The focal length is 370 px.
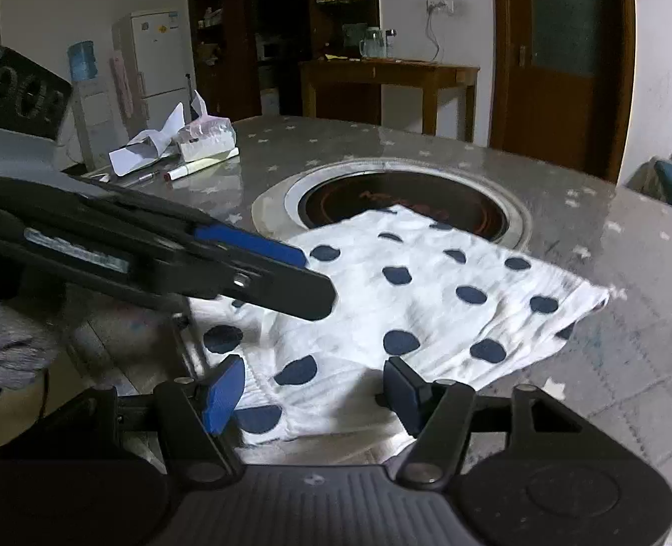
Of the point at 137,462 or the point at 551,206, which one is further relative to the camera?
the point at 551,206

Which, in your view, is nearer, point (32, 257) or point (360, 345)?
point (32, 257)

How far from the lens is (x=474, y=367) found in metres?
0.182

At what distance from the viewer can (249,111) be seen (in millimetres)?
3403

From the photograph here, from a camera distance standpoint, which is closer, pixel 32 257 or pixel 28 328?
pixel 32 257

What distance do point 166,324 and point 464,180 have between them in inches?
16.39

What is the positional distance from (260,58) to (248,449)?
4195 millimetres

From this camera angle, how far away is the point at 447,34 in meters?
1.876

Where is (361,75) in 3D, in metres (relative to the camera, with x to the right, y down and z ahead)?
(0.132, -0.950, 1.603)

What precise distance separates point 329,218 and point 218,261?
0.272m

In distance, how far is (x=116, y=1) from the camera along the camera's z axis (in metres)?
2.390

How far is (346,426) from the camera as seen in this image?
0.491 ft

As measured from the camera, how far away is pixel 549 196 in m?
0.444

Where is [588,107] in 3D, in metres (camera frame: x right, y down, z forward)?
(1.577, -1.012, 1.733)

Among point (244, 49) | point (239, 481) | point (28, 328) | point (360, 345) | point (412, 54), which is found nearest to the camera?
point (239, 481)

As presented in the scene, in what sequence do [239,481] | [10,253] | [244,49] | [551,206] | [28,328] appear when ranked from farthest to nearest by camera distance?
[244,49] > [551,206] > [28,328] > [10,253] > [239,481]

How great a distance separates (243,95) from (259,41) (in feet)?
2.325

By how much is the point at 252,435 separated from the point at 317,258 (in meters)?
0.131

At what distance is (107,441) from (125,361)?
0.187m

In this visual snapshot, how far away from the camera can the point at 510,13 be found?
1595mm

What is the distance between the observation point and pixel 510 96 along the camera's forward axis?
2017 mm

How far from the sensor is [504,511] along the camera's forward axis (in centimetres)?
4.2

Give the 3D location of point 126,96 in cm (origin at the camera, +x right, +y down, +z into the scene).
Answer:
(-193.5, -167.3, 279.0)
